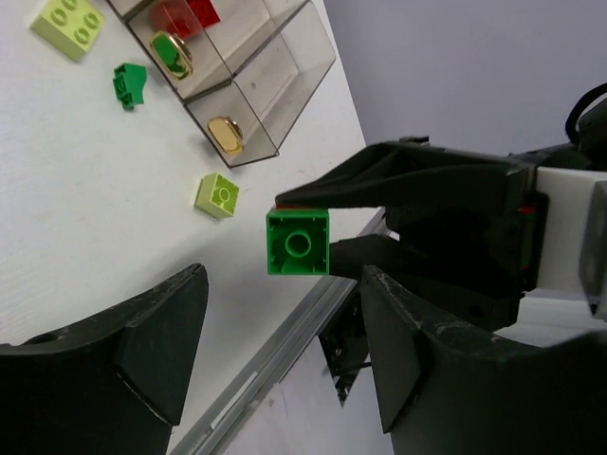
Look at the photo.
Which of the dark green lego near 298,232 or the lime brick near 218,193 could the wrist camera touch with a longer straight move?
Answer: the lime brick
Compared with the lime brick near 218,193, does the dark green lego near 298,232 need the focus ring turned more toward infinity?
Answer: no
